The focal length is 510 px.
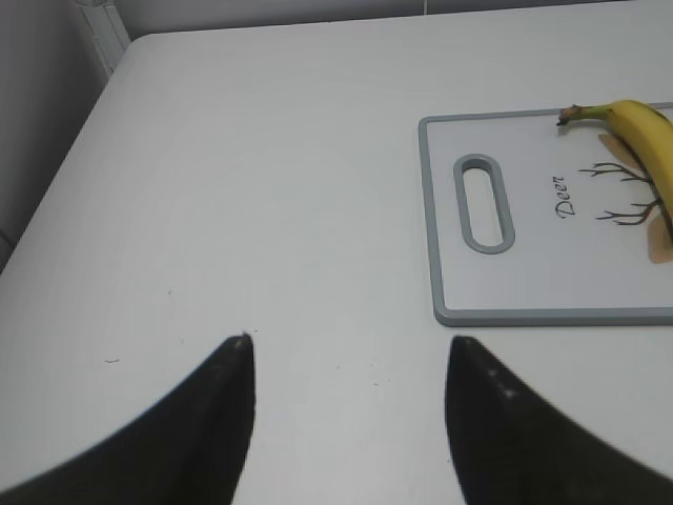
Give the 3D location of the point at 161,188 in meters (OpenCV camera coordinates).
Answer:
(-0.173, -0.046, 0.505)

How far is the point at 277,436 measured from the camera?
342mm

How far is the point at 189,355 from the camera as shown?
38.7 cm

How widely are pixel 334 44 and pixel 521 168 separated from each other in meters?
0.295

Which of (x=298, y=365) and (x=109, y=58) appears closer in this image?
(x=298, y=365)

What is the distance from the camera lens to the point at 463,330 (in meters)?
0.373

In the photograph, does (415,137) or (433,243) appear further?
(415,137)

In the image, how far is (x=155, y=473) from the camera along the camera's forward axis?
67 mm

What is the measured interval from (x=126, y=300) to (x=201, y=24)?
43.0cm

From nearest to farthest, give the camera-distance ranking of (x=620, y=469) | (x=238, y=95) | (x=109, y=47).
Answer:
1. (x=620, y=469)
2. (x=238, y=95)
3. (x=109, y=47)

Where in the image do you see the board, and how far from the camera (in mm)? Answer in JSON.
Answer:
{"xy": [526, 309], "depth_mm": 371}

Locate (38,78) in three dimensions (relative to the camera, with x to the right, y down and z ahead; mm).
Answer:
(-334, -175, 579)

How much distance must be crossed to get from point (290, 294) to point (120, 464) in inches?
13.42

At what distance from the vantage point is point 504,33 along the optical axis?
603 millimetres

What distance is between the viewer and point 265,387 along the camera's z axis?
36.3 centimetres

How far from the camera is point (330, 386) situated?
359 mm

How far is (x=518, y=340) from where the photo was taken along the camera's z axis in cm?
36.5

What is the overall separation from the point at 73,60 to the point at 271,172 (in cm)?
33.8
